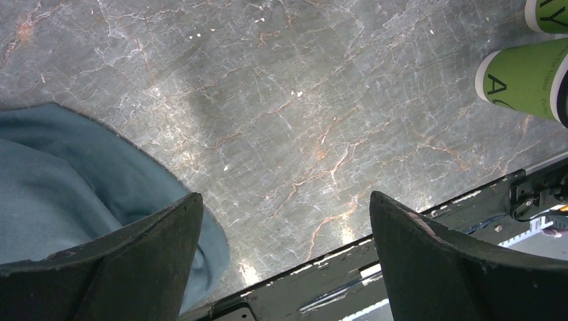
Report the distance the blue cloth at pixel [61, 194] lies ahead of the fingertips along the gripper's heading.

3.1 cm

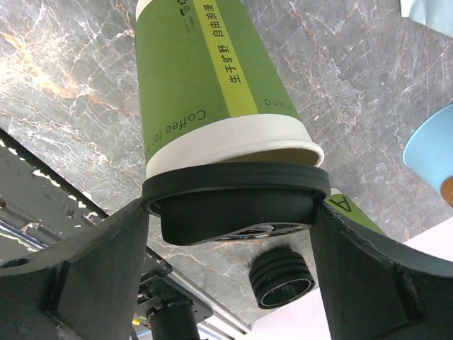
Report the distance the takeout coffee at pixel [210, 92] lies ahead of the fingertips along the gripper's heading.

1.5 cm

